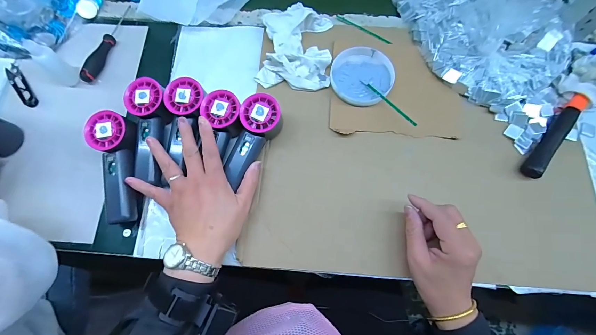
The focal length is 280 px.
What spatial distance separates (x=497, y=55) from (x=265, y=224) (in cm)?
44.1

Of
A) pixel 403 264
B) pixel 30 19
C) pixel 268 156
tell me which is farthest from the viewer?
pixel 30 19

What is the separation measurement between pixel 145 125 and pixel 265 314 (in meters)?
0.34

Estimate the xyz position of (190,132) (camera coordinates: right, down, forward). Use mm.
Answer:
(-151, -49, 387)

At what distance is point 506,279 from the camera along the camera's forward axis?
0.61m

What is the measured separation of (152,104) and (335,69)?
28.5 cm

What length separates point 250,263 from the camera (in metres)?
0.38

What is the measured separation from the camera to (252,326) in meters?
0.41

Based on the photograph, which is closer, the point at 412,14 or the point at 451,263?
the point at 451,263

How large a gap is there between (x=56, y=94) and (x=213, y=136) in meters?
0.31

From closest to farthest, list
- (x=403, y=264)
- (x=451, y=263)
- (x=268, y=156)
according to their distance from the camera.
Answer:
(x=451, y=263) → (x=403, y=264) → (x=268, y=156)

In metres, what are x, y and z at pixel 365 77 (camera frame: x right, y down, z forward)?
(0.112, -0.148, 0.454)

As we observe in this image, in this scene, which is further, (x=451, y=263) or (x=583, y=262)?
(x=583, y=262)

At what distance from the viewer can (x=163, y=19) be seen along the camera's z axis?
0.48m

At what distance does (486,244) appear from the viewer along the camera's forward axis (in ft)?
2.18

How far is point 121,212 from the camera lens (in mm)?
372

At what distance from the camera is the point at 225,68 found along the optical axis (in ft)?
1.55

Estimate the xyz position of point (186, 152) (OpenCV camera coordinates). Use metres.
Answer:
(-0.152, -0.021, 0.374)

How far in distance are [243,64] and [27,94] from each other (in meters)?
0.36

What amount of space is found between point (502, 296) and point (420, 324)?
860mm

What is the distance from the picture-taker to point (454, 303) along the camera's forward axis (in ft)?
1.04

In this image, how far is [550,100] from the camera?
447mm
